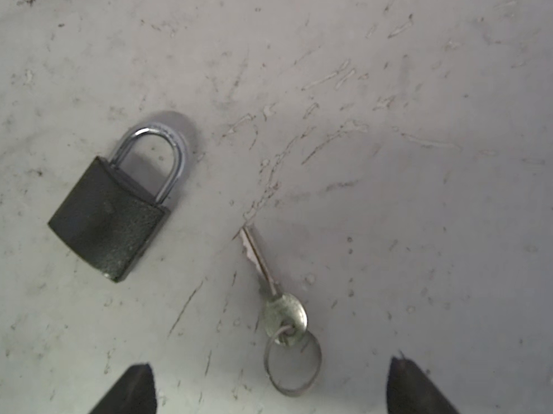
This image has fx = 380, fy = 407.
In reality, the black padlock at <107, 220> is 0.031 m wide.
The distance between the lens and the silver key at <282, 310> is 0.131 m.
